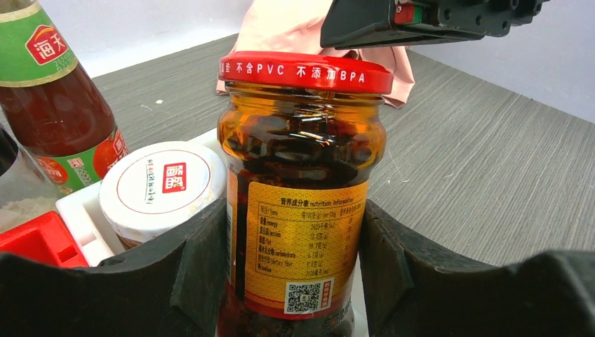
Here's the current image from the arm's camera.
1. I'm trying to figure out if the surface at (428, 217) or the surface at (75, 130) is closer to the camera. Which?
The surface at (75, 130), it seems.
2. How far is the surface at (271, 280) from me, looking through this camera (millimetres)?
I'd estimate 105 millimetres.
3. Checking: how far is the surface at (552, 102) from my camera right now (millimetres)?
The depth is 421 millimetres.
4. How far off is the surface at (75, 130) from the surface at (438, 137) (millimetres)?
Somewhere around 343 millimetres.
5. Are the camera and the surface at (194, 111) separated by more than 200 millimetres? (yes/no)
yes
6. Say how far the surface at (428, 217) is from the surface at (271, 280). (in millimetres)
Close to 206 millimetres.
7. Depth reading at the surface at (438, 137) (millimetres)?
Around 351 millimetres.
